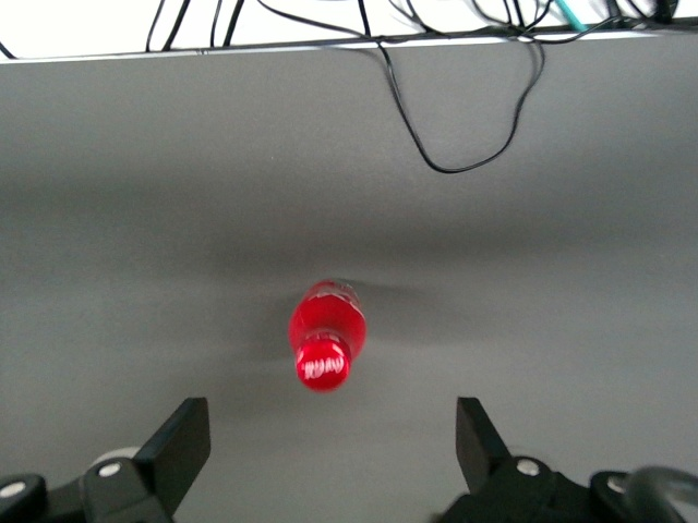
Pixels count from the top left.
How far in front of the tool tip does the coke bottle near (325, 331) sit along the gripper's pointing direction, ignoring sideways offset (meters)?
0.079 m along the approach axis.
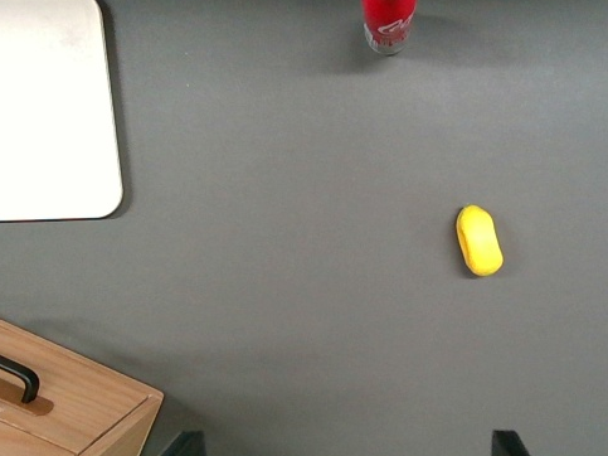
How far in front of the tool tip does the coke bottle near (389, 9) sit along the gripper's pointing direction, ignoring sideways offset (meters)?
0.310 m along the approach axis.
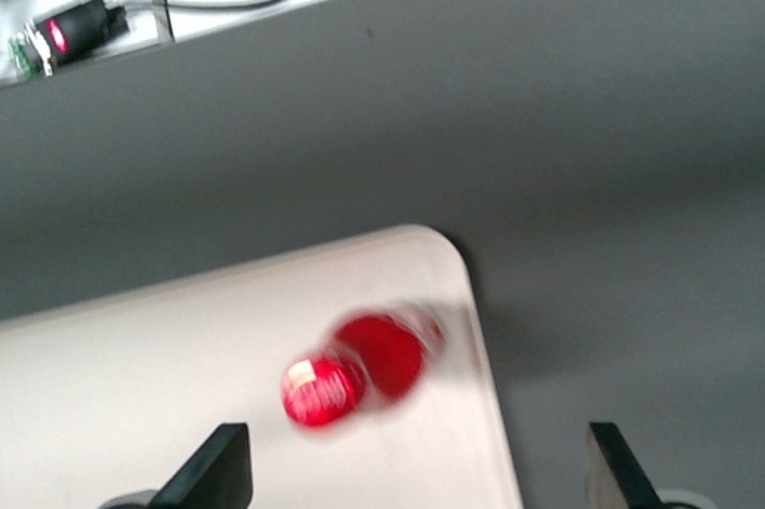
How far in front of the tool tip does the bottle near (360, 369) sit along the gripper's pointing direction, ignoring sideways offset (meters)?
0.087 m along the approach axis.
